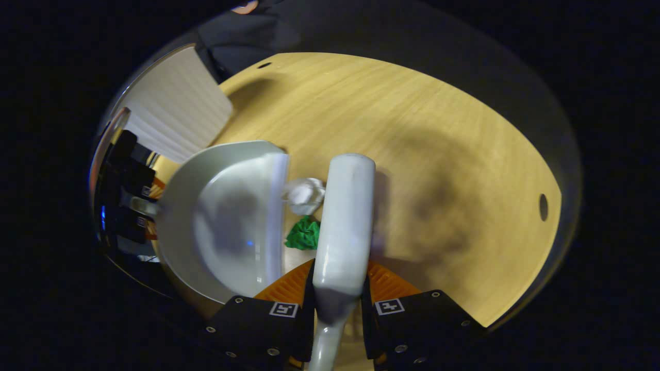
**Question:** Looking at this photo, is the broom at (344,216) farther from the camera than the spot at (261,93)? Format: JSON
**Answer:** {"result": false}

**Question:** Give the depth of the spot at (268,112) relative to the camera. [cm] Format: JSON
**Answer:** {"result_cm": 24.8}

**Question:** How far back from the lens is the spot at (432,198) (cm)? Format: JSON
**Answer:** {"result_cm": 14.3}

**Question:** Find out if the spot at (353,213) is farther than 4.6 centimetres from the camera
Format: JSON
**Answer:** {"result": true}

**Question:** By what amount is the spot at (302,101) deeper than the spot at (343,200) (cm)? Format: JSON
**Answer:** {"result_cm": 12.0}

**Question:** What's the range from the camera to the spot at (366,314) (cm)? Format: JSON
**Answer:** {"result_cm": 7.7}

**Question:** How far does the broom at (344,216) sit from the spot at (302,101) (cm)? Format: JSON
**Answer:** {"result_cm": 23.7}

